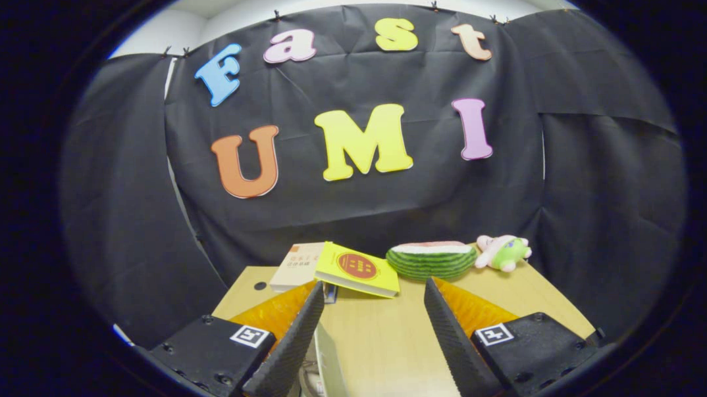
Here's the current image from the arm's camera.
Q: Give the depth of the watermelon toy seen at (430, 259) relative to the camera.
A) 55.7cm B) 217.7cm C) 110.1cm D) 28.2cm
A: A) 55.7cm
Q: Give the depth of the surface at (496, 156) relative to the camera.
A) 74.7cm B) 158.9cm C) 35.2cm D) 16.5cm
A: A) 74.7cm
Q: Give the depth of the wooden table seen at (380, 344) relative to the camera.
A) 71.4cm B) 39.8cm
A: B) 39.8cm
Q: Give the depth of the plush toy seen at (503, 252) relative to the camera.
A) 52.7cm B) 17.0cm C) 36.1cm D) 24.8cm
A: A) 52.7cm
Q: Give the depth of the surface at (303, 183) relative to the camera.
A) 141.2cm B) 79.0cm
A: B) 79.0cm
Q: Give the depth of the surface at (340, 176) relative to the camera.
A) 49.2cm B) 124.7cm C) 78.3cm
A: C) 78.3cm
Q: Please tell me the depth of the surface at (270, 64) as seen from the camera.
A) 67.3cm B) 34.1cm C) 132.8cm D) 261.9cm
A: A) 67.3cm
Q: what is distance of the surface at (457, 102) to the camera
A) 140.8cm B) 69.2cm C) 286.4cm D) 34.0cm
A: B) 69.2cm
